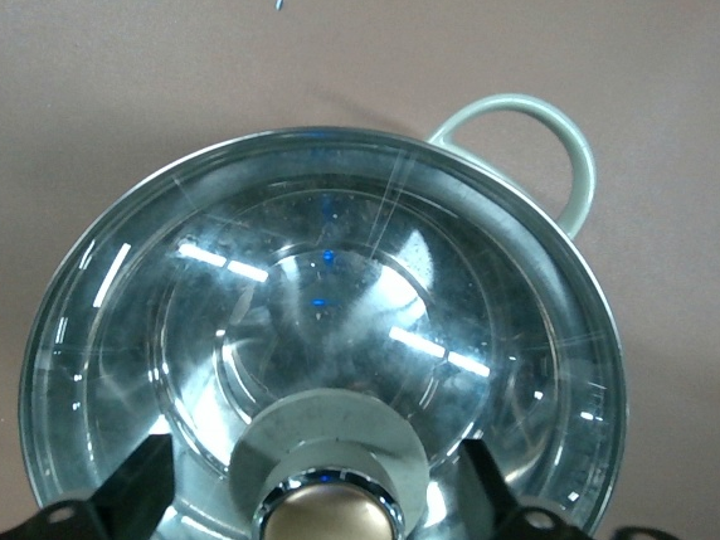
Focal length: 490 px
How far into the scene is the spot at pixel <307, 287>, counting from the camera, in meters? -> 0.251
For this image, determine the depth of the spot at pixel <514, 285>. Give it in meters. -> 0.211
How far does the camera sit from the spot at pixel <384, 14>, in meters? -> 0.292
